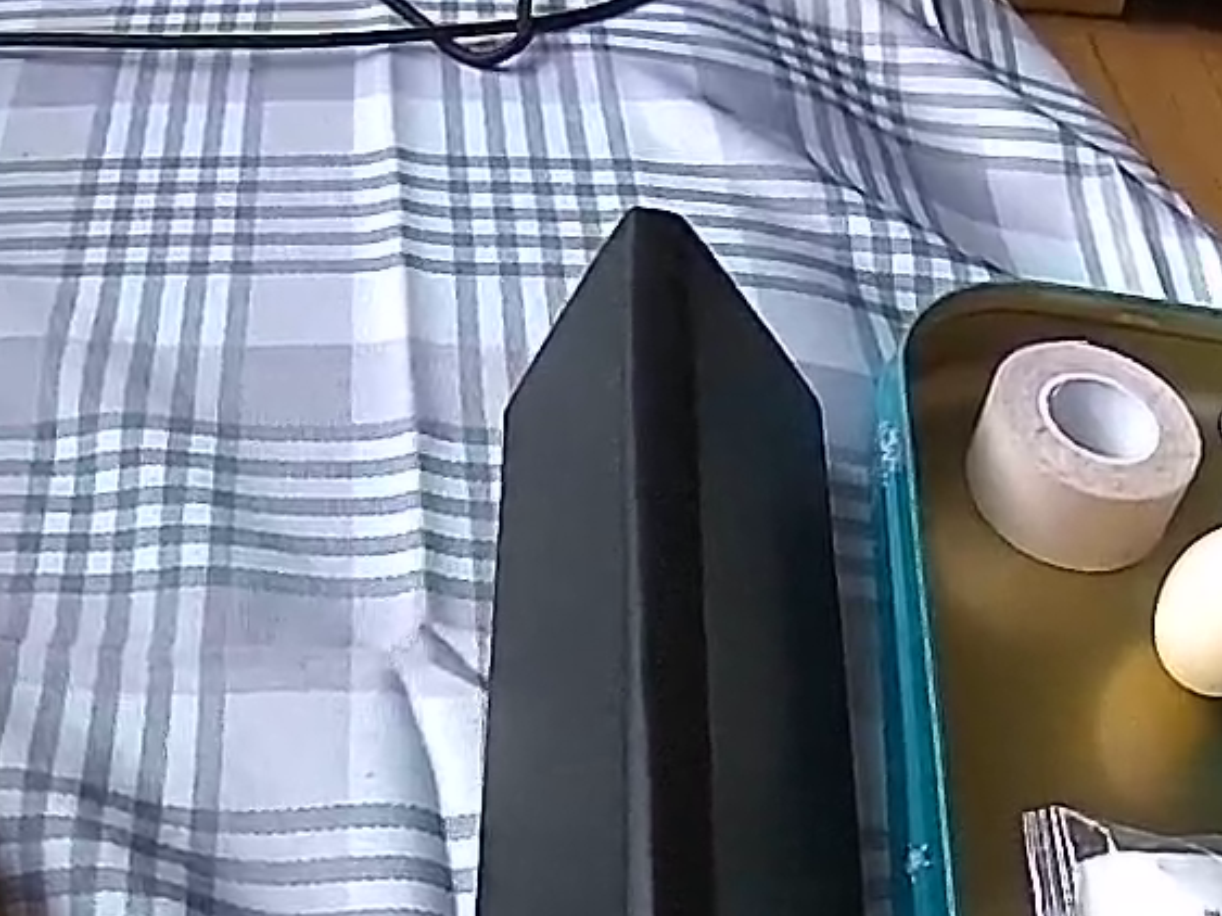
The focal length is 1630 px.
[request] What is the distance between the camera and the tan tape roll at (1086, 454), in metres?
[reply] 0.324 m.
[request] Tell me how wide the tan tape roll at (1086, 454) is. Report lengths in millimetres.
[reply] 45 mm.
